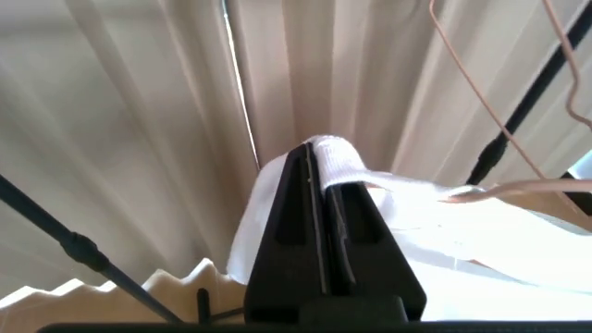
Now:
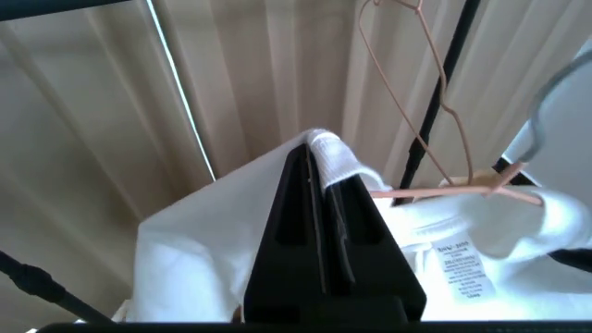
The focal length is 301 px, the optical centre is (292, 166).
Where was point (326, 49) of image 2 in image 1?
[396, 34]
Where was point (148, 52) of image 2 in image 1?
[208, 25]
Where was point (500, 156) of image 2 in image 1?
[566, 170]
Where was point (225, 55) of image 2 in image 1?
[286, 34]
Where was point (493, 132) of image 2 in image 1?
[566, 141]
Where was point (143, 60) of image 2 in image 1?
[203, 34]
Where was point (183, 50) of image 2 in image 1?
[244, 25]
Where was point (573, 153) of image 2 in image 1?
out of view
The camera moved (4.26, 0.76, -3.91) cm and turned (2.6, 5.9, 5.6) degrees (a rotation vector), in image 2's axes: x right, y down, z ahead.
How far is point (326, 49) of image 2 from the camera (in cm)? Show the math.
Match in image 1: (396, 34)
Lens distortion: small
Corrected for the turn = (396, 34) rotated by (-2.6, -5.9, -5.6) degrees = (349, 46)
Disparity in x = 349 - 326 = 23 px
Pixels from centre = 349 - 292 = 57 px
Depth = (focal length * move right - pixels from centre * move ahead) / disparity = (301 * 4.26 - 57 * (-3.91)) / 23 = (1282.26 - (-222.87)) / 23 = 1505.13 / 23 = 65.4 cm
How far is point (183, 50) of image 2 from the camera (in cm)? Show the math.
Match in image 1: (244, 25)
Lens distortion: small
Corrected for the turn = (244, 25) rotated by (-2.6, -5.9, -5.6) degrees = (200, 45)
Disparity in x = 200 - 183 = 17 px
Pixels from centre = 200 - 292 = -92 px
Depth = (focal length * move right - pixels from centre * move ahead) / disparity = (301 * 4.26 - (-92) * (-3.91)) / 17 = (1282.26 - 359.72) / 17 = 922.54 / 17 = 54.3 cm
